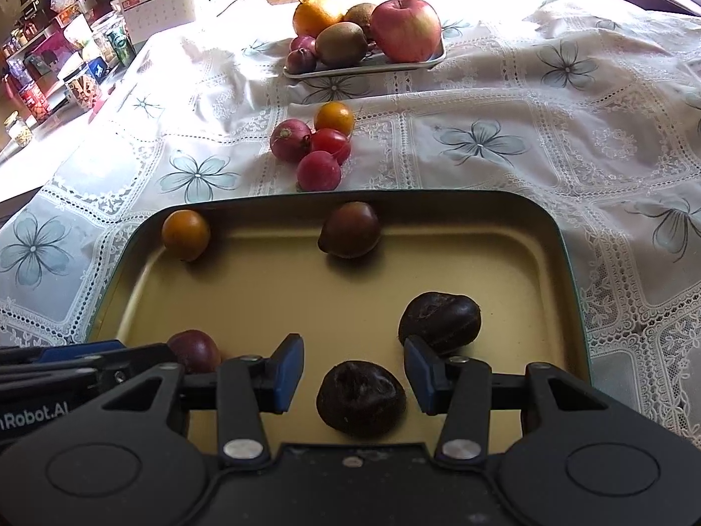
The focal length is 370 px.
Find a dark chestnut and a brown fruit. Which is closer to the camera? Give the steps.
Dark chestnut: pixel (359, 398), depth ~ 17.1 cm
Brown fruit: pixel (349, 230), depth ~ 23.7 cm
Comparison: 17.1 < 23.7
Closer to the camera: dark chestnut
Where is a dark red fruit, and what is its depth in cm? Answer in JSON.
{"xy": [194, 349], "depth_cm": 20.1}
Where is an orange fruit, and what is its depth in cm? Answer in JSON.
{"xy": [186, 234], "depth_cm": 25.7}
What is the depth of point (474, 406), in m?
0.07
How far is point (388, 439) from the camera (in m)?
0.18
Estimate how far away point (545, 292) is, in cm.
20.8
